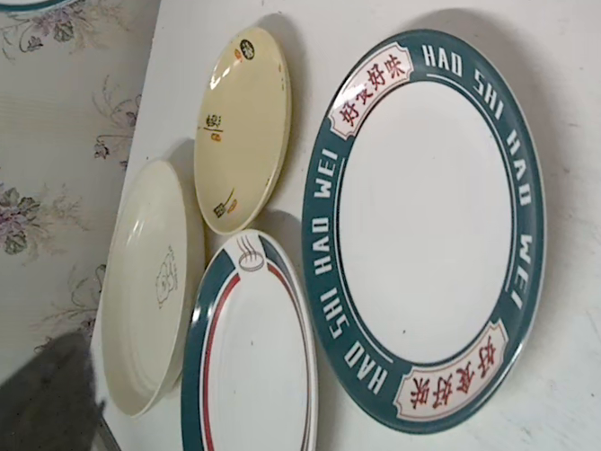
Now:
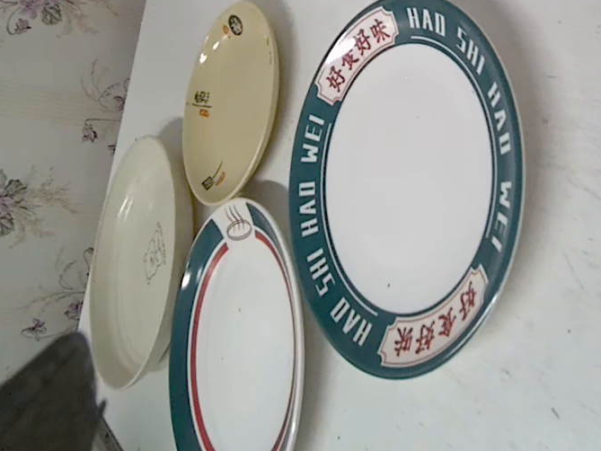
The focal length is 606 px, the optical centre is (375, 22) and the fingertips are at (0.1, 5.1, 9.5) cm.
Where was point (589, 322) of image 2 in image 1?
out of view
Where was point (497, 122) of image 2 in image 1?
[516, 171]
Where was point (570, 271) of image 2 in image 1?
[593, 332]
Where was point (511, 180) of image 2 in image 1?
[531, 234]
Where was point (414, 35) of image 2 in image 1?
[430, 73]
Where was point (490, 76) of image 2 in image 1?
[509, 123]
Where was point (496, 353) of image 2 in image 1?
[517, 412]
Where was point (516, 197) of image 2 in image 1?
[536, 251]
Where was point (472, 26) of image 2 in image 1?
[489, 69]
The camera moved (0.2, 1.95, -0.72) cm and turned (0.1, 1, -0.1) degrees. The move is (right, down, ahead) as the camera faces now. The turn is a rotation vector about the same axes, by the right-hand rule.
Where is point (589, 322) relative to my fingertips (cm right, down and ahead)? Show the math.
Same point in image 1: out of view, so can't triangulate
Depth ≈ 23.7 cm
Right of the camera ≈ 8.4 cm
Down from the camera ≈ 11.0 cm
Offset = (right, down, depth) - fingertips = (8.4, 11.0, 23.7) - (0.1, 5.1, 9.5) = (8.3, 5.9, 14.2) cm
If I closed now, would that point be between the fingertips? no
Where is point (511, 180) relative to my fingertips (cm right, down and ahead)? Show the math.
Same point in image 1: (531, 234)
Lens distortion: small, but non-square pixels can throw off triangulation
Depth ≈ 25.9 cm
Right of the camera ≈ 5.8 cm
Down from the camera ≈ 6.3 cm
Offset = (right, down, depth) - fingertips = (5.8, 6.3, 25.9) - (0.1, 5.1, 9.5) = (5.7, 1.2, 16.4) cm
If I closed now, would that point be between the fingertips? no
